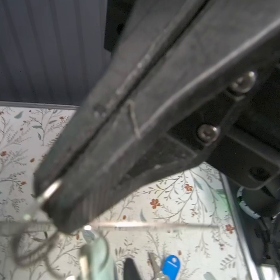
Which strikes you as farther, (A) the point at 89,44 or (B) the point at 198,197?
(A) the point at 89,44

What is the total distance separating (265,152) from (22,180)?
0.428 m

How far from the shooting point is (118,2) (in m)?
0.096

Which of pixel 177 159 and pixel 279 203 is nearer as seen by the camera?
pixel 177 159

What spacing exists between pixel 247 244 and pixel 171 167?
0.358 m

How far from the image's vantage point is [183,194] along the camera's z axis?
417 mm

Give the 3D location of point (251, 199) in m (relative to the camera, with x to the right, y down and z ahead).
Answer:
(0.186, 0.096, 0.384)

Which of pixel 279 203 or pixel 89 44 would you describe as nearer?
pixel 279 203

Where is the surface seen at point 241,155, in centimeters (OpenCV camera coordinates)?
(4.3, 0.7, 9.8)

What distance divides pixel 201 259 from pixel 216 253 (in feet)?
0.090

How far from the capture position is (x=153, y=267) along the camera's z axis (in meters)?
0.318

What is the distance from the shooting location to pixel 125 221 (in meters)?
0.363

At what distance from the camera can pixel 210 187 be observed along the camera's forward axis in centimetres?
43.5

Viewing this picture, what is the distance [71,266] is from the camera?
303mm

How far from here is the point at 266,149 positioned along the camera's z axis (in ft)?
0.312

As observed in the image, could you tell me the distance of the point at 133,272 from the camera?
82 millimetres

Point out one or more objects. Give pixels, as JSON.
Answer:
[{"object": "keyring", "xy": [103, 270]}]

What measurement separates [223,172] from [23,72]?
0.628 meters
